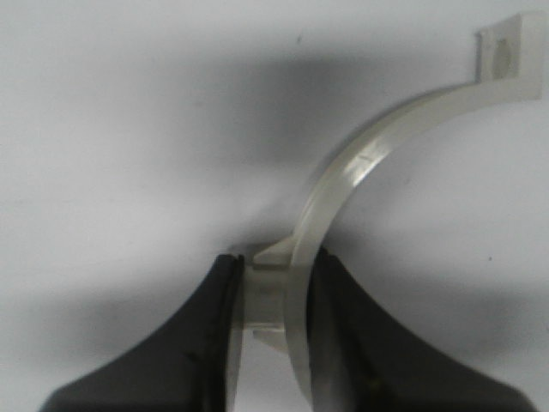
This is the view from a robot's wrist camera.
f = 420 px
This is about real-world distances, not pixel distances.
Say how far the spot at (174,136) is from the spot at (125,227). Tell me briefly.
Estimated: 1.3 in.

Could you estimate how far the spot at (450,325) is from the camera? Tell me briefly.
Around 5.6 in.

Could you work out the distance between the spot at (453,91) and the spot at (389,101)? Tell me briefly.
Roughly 0.8 in in a straight line.

